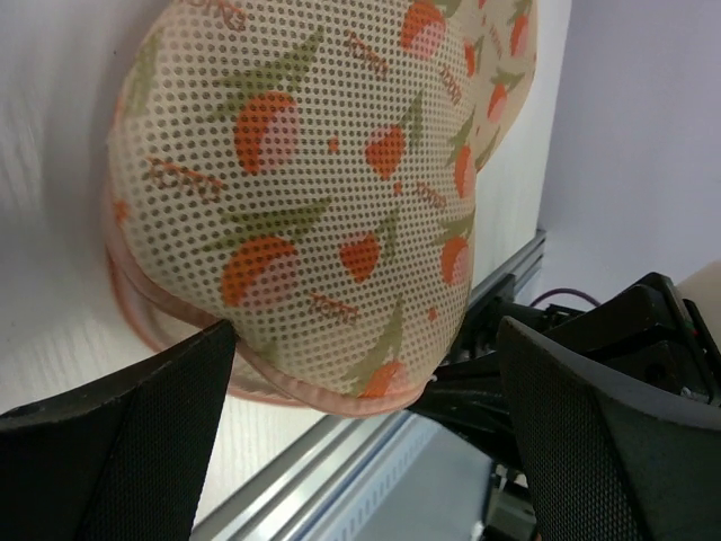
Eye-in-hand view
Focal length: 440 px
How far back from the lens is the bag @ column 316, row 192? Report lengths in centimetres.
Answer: 16
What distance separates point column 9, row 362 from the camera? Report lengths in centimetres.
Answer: 13
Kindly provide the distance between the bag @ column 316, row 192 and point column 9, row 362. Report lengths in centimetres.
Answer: 11
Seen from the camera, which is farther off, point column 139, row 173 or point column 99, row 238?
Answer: point column 99, row 238
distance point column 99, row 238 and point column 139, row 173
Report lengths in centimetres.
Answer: 4
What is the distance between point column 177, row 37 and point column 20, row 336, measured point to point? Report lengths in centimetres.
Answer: 10
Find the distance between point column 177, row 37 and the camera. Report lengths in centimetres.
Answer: 13
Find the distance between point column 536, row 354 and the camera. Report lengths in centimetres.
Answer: 11
